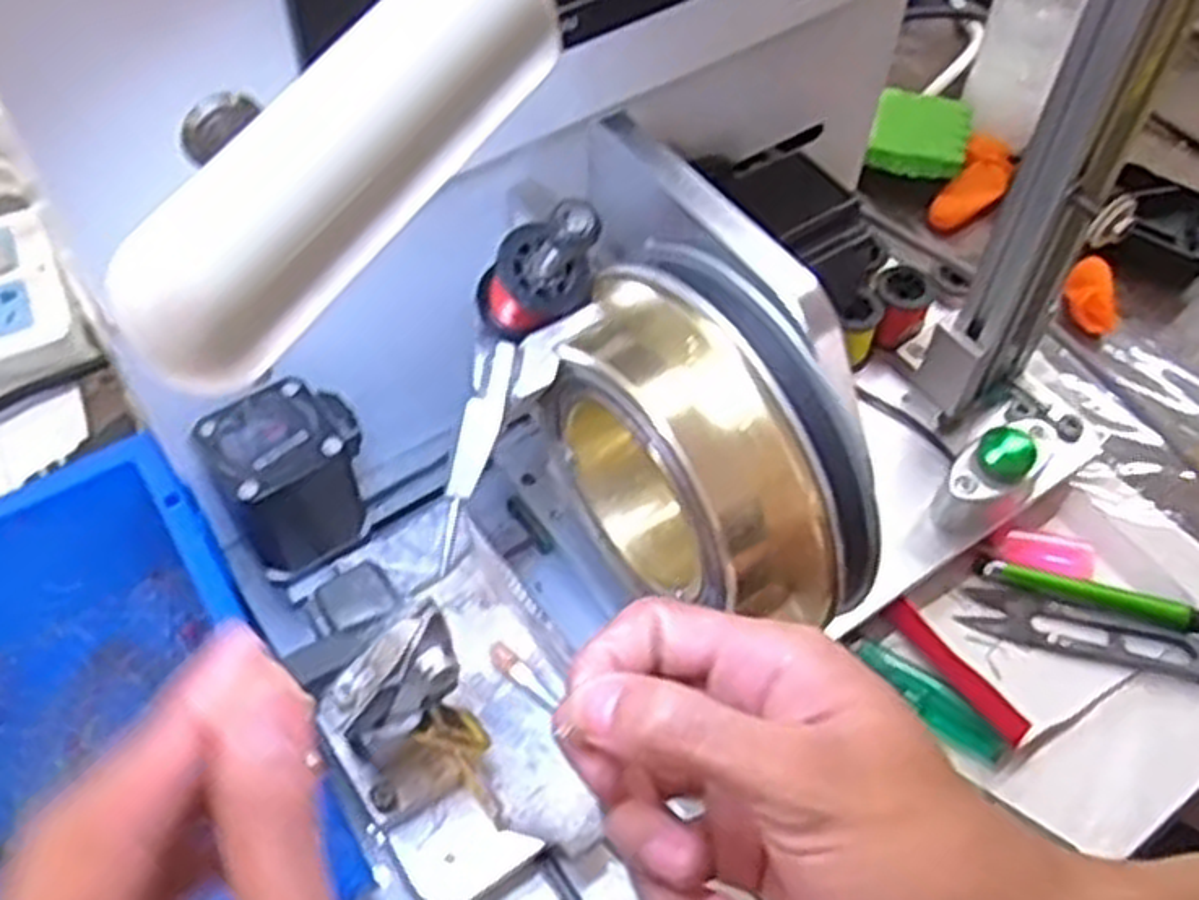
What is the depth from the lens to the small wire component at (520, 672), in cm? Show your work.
Edge pixels: (491, 649), (557, 706)
Actual size parallel to the image plane ~ 3.2 cm
Size in the image = sqrt((557 - 491)**2 + (706 - 649)**2) = 87 px
Focal length ~ 1100 px
Distance from the camera = focal length * actual size / size in the image = 1100 * 3.2 / 87 = 40.5 cm
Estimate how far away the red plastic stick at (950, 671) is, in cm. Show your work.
Edge pixels: (890, 604), (1024, 738)
Actual size parallel to the image plane ~ 7.6 cm
Size in the image = sqrt((1024 - 890)**2 + (738 - 604)**2) = 190 px
Distance from the camera = focal length * actual size / size in the image = 1100 * 7.6 / 190 = 44.0 cm
